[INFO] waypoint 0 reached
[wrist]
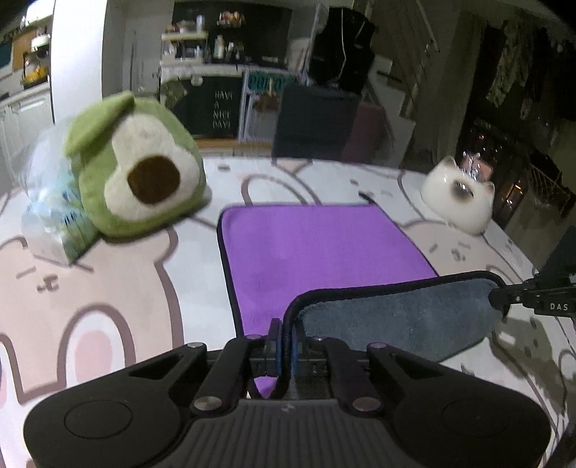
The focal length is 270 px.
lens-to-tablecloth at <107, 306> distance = 23.1 cm
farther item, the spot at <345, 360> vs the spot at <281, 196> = The spot at <281, 196>
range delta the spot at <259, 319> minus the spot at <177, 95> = -128.3 cm
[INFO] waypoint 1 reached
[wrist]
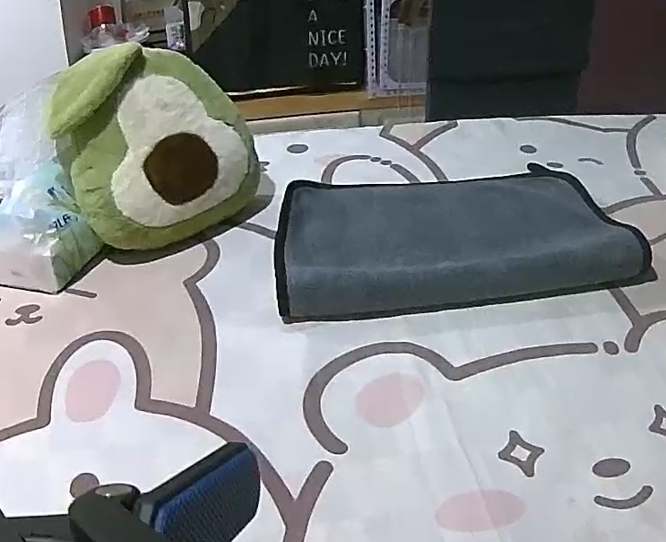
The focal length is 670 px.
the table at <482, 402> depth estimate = 41.9 cm
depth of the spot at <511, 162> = 70.4 cm
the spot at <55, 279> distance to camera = 54.9 cm
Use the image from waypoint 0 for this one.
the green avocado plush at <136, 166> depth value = 26.6 cm
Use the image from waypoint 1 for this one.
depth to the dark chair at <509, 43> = 134.6 cm
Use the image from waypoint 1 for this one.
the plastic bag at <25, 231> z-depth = 53.1 cm
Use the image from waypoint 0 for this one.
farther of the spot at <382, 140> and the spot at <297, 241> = The spot at <382, 140>
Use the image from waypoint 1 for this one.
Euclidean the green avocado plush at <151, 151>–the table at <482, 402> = 35.0 cm
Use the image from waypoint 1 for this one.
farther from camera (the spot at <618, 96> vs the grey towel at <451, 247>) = The spot at <618, 96>
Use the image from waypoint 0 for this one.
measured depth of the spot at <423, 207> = 51.8 cm
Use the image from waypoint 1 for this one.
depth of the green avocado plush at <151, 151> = 56.5 cm
